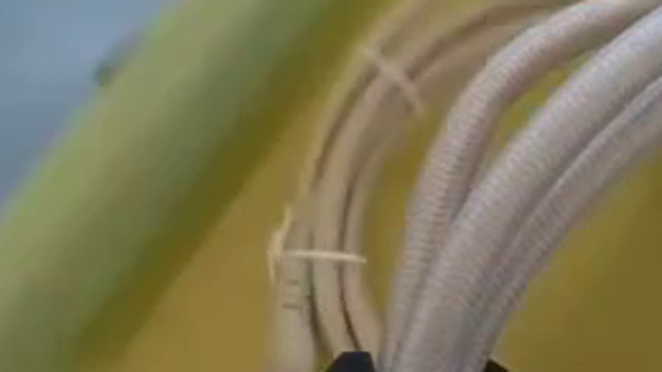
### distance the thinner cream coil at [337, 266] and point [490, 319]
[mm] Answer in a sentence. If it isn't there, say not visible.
The actual distance between the thinner cream coil at [337, 266] and point [490, 319] is close to 112 mm.

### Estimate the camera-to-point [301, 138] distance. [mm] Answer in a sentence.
The distance between the lens and point [301, 138] is 228 mm.

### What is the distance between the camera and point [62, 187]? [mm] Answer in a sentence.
Point [62, 187] appears at a camera distance of 170 mm.

